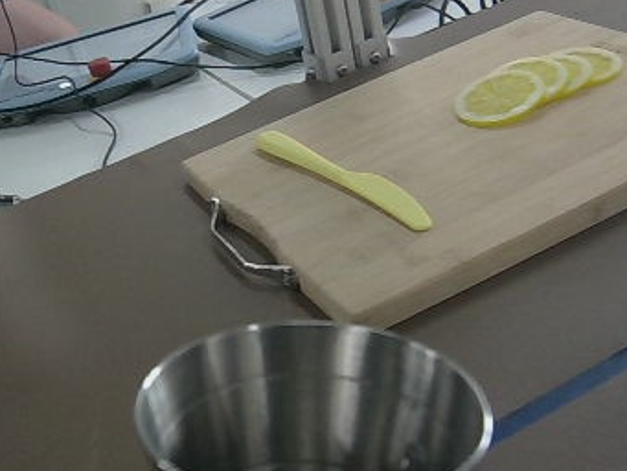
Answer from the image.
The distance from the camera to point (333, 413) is 187 millimetres.
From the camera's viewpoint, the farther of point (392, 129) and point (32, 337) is point (392, 129).
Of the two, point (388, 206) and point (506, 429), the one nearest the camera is point (506, 429).
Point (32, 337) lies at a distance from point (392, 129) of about 272 millimetres.
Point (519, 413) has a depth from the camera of 378 millimetres.
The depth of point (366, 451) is 184 millimetres.
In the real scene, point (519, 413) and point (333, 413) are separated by 212 millimetres, point to point.
